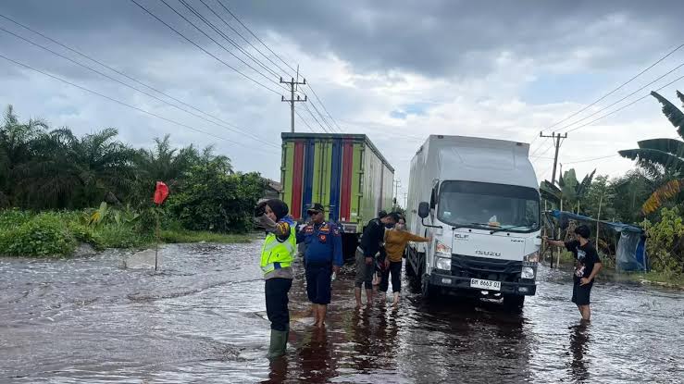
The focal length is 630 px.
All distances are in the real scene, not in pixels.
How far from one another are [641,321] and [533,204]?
3.21 metres

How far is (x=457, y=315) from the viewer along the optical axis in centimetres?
1108

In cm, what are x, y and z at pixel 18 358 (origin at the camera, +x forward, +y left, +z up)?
(646, 333, -172)

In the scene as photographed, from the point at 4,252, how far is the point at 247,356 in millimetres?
11639

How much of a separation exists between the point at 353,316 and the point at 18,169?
74.4ft

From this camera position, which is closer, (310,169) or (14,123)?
(310,169)

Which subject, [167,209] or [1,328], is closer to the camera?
[1,328]

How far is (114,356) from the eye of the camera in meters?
6.80

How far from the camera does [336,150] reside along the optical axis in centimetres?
1784

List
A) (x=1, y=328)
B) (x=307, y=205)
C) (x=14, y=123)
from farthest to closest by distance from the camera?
(x=14, y=123) > (x=307, y=205) > (x=1, y=328)

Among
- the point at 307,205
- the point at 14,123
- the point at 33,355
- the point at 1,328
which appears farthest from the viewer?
the point at 14,123

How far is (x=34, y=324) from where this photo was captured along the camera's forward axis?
834cm

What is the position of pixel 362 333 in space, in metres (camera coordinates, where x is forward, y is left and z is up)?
(8.88, -0.29, -2.01)

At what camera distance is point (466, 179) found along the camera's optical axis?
455 inches

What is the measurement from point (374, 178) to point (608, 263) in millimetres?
11684

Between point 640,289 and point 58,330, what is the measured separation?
16.1 metres

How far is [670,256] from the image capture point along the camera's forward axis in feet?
69.7

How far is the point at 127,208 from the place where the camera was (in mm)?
23578

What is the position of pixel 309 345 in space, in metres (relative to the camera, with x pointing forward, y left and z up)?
(7.86, 0.41, -1.93)

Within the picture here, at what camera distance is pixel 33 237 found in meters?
16.5

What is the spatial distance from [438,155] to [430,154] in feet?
2.12

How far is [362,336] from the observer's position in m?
8.68

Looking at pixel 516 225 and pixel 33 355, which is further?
pixel 516 225
